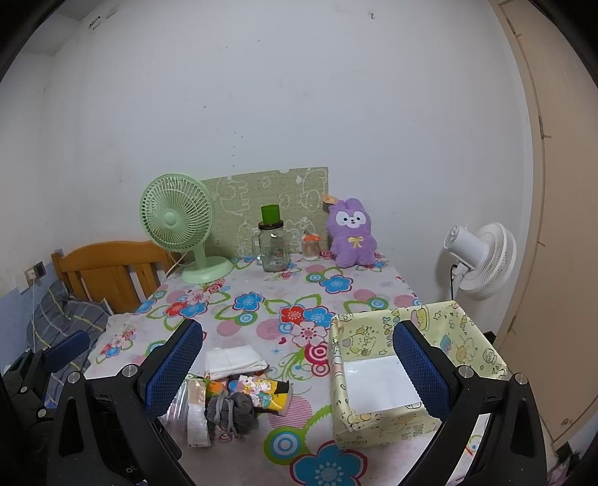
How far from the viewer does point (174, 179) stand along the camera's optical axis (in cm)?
48.6

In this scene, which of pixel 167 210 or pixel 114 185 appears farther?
pixel 114 185

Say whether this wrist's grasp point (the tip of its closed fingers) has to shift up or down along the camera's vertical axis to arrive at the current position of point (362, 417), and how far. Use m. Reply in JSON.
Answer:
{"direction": "down", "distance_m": 0.098}

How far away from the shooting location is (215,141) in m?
0.650

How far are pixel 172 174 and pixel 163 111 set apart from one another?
0.367m

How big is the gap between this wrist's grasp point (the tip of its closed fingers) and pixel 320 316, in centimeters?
33.5

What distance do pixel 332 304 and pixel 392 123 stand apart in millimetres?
611

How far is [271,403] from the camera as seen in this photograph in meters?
0.249

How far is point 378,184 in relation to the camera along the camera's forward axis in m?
0.707

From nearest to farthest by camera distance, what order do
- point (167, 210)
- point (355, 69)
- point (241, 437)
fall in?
point (241, 437), point (167, 210), point (355, 69)

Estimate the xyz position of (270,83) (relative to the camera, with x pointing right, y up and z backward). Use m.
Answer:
(-0.084, 0.550, -0.579)

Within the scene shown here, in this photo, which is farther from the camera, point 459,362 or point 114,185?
point 114,185

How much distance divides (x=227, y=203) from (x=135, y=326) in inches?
19.00

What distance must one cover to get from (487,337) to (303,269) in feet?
4.202

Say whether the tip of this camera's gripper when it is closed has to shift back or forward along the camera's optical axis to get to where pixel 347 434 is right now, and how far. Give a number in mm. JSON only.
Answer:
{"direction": "forward", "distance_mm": 32}

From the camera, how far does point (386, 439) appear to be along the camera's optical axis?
17.7cm

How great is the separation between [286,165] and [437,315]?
1.967 ft

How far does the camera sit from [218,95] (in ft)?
1.929

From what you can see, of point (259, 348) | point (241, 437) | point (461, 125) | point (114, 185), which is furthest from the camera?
point (114, 185)

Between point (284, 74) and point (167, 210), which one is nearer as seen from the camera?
point (167, 210)

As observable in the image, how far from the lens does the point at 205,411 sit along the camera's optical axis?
0.726 ft

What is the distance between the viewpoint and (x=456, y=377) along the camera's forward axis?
0.060 meters

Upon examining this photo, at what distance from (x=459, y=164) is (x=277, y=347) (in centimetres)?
86.9

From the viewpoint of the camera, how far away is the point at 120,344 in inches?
14.51

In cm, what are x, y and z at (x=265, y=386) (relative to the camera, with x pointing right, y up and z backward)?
(-4.2, -17.7, -27.6)

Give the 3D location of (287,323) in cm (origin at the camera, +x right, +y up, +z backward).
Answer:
(-1.8, -13.1, -44.1)

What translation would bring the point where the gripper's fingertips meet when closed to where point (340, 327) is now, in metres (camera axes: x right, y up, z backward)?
(0.055, -0.056, -0.160)
